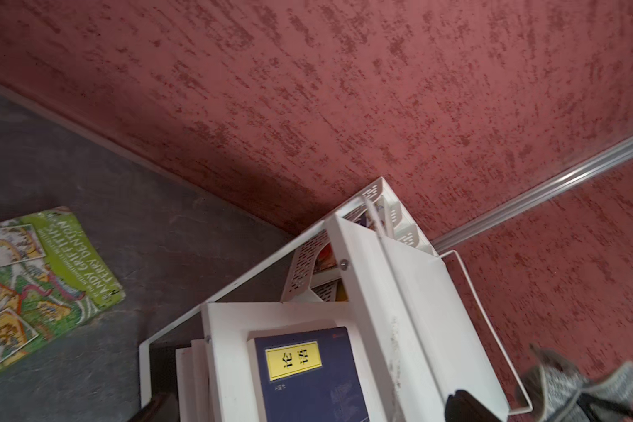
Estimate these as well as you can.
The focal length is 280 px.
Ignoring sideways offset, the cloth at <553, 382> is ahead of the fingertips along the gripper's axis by 195 millimeters.
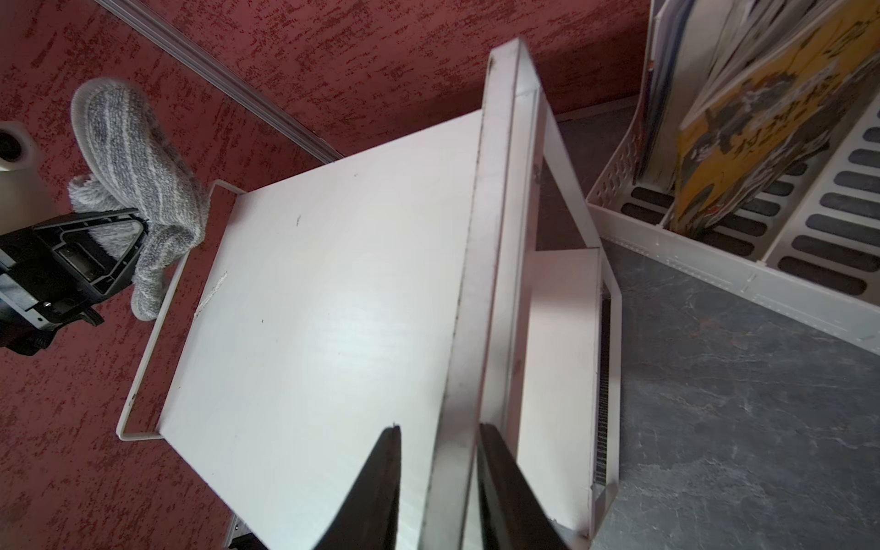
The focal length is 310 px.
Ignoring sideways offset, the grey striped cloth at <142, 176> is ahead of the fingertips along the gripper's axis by 164 millimeters.
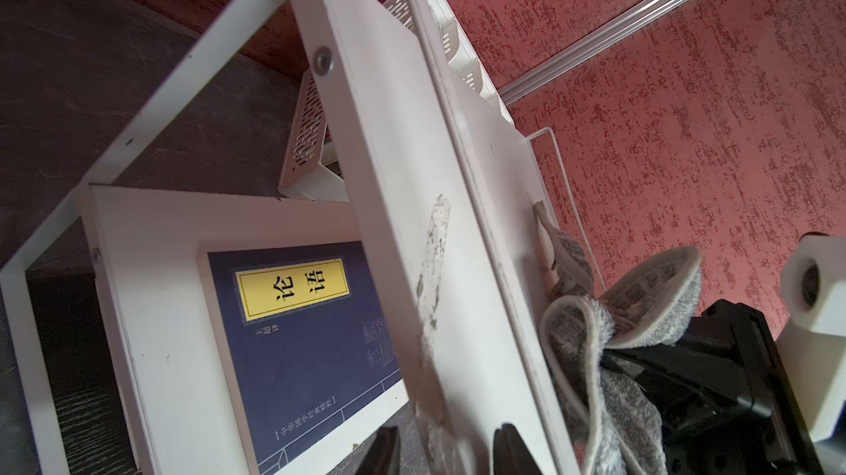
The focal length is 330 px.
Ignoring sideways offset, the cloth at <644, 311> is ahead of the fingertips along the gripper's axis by 82 millimeters.
